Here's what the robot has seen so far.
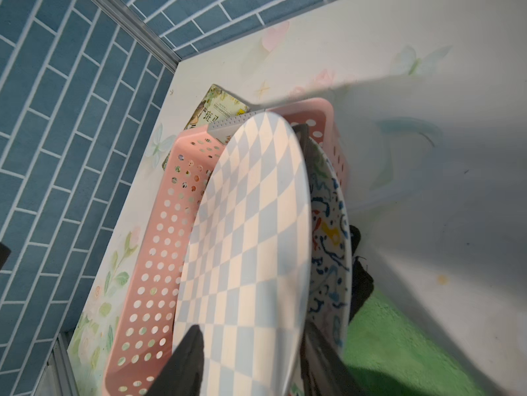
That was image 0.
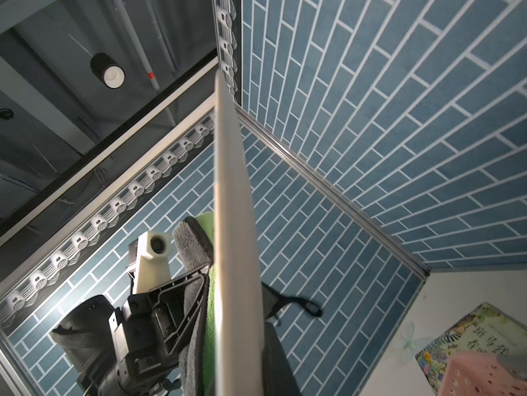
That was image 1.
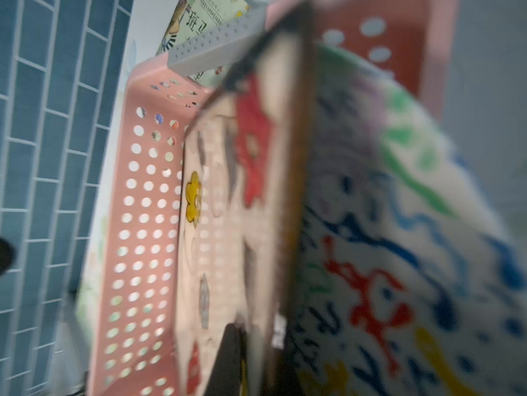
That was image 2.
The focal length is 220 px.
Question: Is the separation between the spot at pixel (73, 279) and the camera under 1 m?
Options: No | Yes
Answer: Yes

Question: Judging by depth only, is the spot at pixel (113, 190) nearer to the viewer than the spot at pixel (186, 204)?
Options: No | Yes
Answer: Yes

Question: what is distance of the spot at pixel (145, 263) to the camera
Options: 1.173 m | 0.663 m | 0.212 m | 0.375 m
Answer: 0.212 m

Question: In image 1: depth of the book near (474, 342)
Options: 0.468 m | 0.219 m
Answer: 0.468 m

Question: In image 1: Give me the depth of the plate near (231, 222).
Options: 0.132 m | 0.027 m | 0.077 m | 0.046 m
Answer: 0.077 m

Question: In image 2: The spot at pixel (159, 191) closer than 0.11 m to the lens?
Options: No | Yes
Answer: No

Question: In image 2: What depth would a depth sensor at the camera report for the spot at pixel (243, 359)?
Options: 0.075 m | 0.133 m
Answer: 0.075 m

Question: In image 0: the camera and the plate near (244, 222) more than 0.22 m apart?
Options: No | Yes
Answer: No

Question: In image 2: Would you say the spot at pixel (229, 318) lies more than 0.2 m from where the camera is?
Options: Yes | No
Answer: No

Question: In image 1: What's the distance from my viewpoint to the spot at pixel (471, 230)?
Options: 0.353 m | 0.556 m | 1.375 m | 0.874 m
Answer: 0.556 m

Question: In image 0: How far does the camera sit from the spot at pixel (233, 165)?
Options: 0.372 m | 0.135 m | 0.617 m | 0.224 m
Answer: 0.224 m

